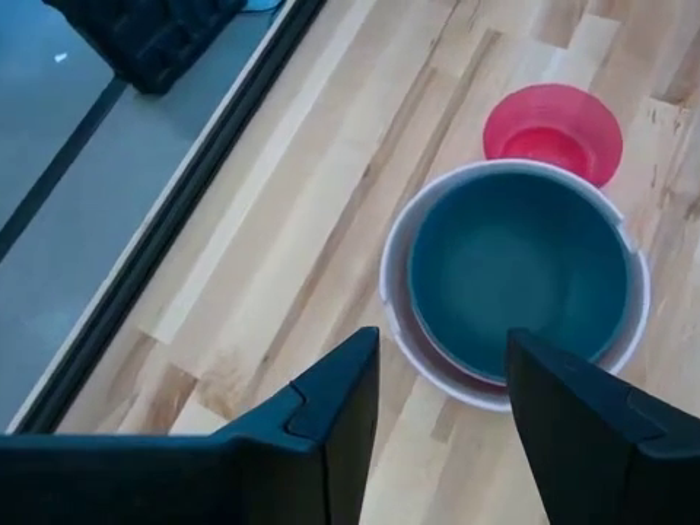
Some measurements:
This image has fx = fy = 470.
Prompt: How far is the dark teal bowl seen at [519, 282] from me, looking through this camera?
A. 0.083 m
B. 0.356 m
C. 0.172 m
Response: B

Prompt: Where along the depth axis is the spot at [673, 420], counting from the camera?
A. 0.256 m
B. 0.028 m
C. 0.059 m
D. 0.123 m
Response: C

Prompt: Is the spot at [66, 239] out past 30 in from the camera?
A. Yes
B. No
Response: A

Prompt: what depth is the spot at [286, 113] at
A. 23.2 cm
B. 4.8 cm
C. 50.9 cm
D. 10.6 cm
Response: C

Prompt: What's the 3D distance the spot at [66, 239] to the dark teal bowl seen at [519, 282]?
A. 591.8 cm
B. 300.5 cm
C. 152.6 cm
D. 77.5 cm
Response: C

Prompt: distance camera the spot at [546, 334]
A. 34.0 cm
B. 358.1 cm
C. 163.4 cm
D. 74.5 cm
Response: A

